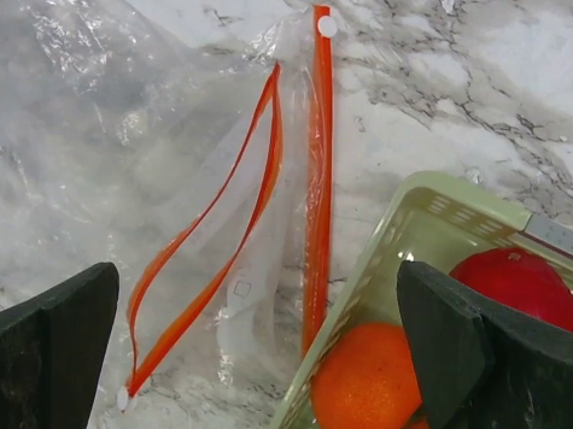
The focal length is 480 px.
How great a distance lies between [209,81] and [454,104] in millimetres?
184

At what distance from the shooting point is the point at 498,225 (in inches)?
10.10

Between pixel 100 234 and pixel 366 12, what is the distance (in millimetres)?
270

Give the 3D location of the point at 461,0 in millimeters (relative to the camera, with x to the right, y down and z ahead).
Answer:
(123, -150, 332)

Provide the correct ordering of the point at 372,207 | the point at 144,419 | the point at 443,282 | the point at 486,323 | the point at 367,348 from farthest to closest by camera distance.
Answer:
the point at 144,419, the point at 372,207, the point at 367,348, the point at 443,282, the point at 486,323

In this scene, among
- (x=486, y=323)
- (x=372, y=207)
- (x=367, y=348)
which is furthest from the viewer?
(x=372, y=207)

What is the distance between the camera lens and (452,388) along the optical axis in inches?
4.15

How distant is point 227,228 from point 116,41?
0.611 ft

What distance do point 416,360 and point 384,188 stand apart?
0.707 ft

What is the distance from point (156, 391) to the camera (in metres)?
0.37

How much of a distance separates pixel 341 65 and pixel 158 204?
0.579 feet

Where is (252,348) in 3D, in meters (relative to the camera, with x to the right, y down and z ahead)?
(-0.025, 0.099, 0.351)

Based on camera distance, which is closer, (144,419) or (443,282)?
(443,282)

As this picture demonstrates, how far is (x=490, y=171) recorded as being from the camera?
1.053ft

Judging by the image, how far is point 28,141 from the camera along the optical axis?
40.6 centimetres

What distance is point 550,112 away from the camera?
0.32 m

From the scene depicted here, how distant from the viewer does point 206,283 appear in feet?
1.19

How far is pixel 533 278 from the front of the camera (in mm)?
252

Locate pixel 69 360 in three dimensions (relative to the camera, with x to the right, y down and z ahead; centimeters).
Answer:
(-5.2, 3.5, 11.2)

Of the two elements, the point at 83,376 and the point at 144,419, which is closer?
the point at 83,376

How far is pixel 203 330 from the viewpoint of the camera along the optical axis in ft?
1.18

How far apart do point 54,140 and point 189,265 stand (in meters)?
0.16

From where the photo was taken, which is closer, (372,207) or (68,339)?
(68,339)
